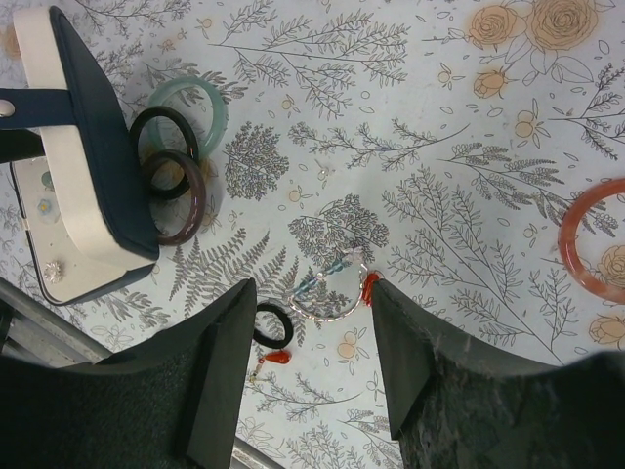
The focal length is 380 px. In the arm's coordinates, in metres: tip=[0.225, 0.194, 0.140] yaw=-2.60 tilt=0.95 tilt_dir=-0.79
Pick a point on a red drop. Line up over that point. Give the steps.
Red drop: pixel (280, 357)
Where the gripper would land: (375, 271)
Gap right in the picture ~ -0.072 m
Gap up in the picture ~ -0.067 m
Picture right, in the arm's axes = (cos(yaw), sin(yaw)) = (cos(-2.60), sin(-2.60)) = (-0.857, -0.516)
Picture up, in the arm's axes = (-sin(yaw), cos(yaw)) = (0.516, -0.857)
Move = gap right * picture right + gap up * picture up = -0.072 * (-0.857, -0.516) + (-0.067) * (0.516, -0.857) = (0.027, 0.095) m
New position = tip + move = (0.225, 0.194) + (0.027, 0.095) = (0.252, 0.289) m
Length of the move = sqrt(0.027**2 + 0.095**2) = 0.099 m
Lined up before moving (within 0.02 m)? 0.099 >= 0.02, so no
